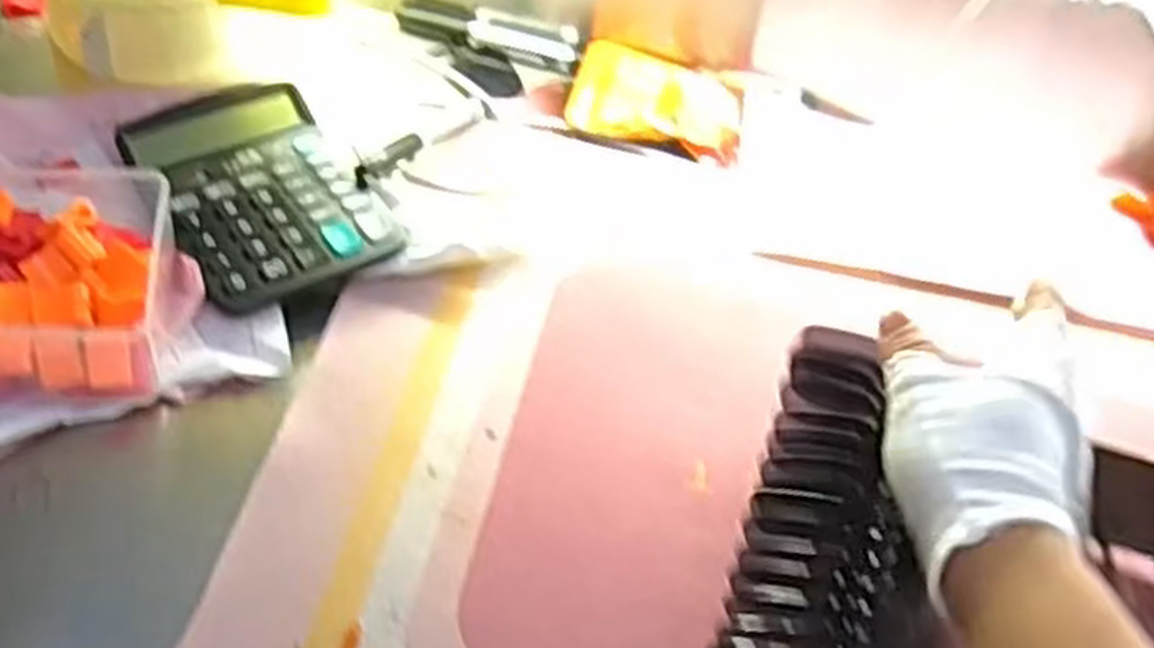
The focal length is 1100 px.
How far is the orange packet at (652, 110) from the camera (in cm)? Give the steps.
Opposite edges: (570, 82), (741, 130)
Real span ≈ 11.9 cm
Span in the image = √((741 − 570)² + (130 − 82)²) = 178 px
Distance from the camera = focal length × real span / span in the image = 1100 × 11.9 / 178 = 73.5 cm
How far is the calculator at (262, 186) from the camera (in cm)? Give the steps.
Opposite edges: (201, 95), (320, 290)
Real span ≈ 13.1 cm
Span in the image = √((320 − 201)² + (290 − 95)²) = 228 px
Distance from the camera = focal length × real span / span in the image = 1100 × 13.1 / 228 = 63.2 cm
